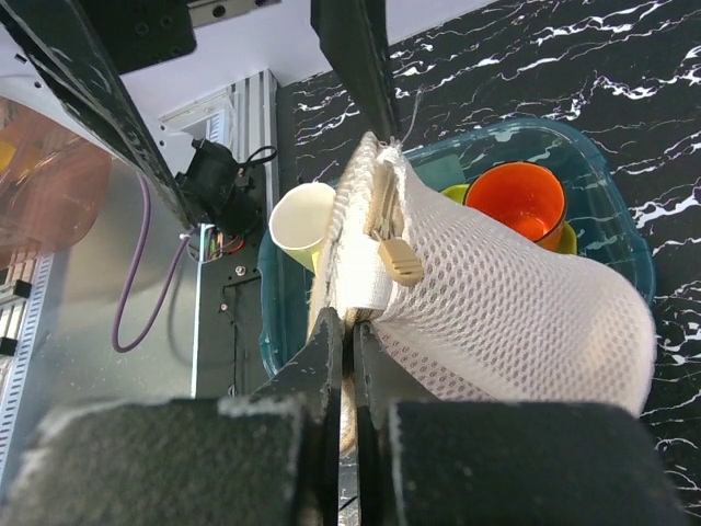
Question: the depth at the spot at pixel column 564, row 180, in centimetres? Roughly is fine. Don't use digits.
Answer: Forty-eight centimetres.

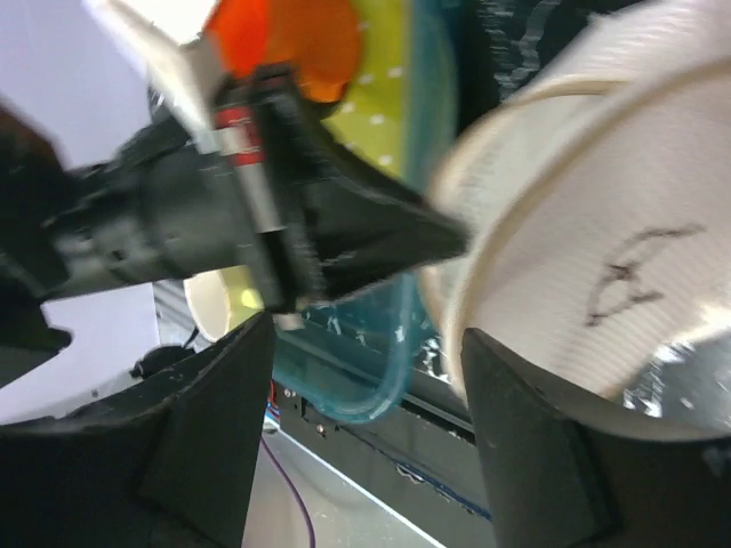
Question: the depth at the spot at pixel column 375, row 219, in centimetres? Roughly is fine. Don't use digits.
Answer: Twenty centimetres.

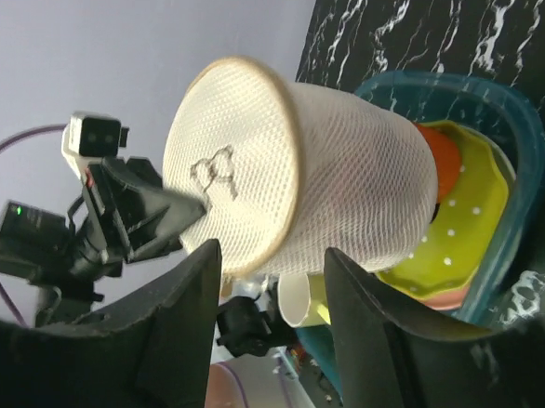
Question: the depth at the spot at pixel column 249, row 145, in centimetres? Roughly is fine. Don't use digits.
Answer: Twenty-four centimetres.

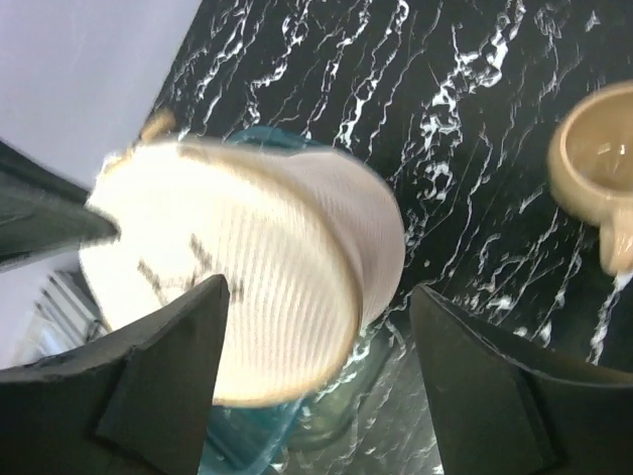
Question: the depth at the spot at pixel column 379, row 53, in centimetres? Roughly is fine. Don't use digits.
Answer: Forty-nine centimetres.

